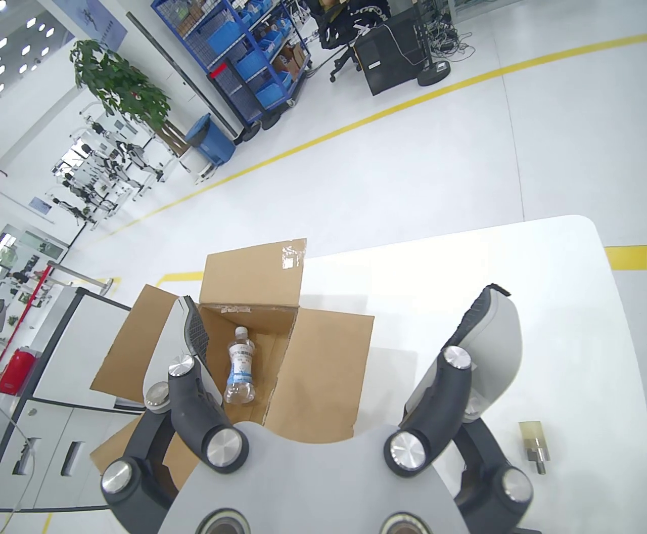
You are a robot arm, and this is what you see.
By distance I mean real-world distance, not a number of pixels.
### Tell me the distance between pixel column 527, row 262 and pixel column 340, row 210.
132.1 cm

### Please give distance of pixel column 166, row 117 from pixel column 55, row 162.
320.5 cm

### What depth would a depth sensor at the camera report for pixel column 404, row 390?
39.6 cm

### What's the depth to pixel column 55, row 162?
410.5 cm

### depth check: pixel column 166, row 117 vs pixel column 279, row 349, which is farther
Pixel column 166, row 117

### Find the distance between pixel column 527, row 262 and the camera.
38.7 cm

